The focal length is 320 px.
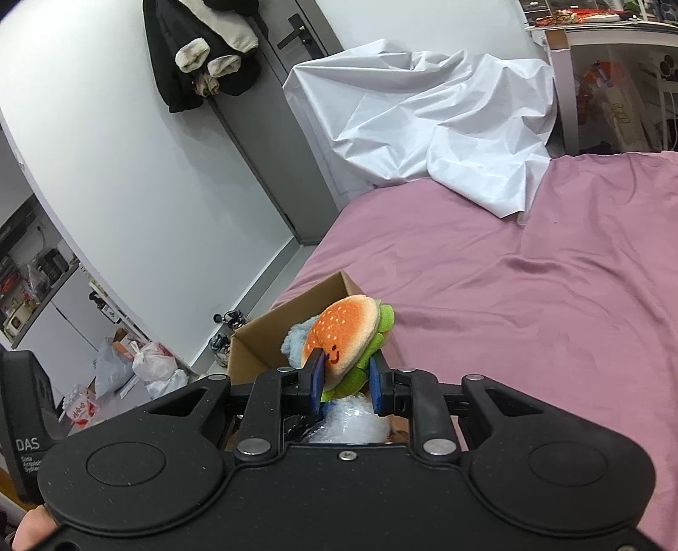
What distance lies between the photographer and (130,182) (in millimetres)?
1030

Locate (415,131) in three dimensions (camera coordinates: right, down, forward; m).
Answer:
(0.156, -0.340, 0.658)

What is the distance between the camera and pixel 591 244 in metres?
0.28

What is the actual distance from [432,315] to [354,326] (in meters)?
0.22

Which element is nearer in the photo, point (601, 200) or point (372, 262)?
point (601, 200)

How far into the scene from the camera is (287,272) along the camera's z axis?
5.285ft

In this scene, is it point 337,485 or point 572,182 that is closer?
point 337,485

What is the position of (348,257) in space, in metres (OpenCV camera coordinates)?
(0.000, -0.036, 0.514)

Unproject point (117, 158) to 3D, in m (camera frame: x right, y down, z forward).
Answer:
(-0.940, -0.491, 0.964)

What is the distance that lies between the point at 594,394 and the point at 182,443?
26.8 centimetres

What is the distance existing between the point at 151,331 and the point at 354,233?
42.37 inches

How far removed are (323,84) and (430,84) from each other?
277 millimetres

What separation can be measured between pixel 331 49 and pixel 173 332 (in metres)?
1.29

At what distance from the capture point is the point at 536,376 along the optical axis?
224 millimetres

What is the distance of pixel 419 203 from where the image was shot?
530mm

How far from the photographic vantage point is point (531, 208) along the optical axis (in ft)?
1.22

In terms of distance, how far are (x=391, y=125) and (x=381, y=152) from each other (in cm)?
9.1

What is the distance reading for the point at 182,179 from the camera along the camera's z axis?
1.22 m

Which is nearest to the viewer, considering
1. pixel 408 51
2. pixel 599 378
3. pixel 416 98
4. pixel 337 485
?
pixel 337 485

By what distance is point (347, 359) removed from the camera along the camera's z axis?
0.13m

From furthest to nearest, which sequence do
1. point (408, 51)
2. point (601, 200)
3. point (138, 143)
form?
point (138, 143) → point (408, 51) → point (601, 200)

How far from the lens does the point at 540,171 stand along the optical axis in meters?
0.41

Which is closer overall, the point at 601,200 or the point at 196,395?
the point at 196,395
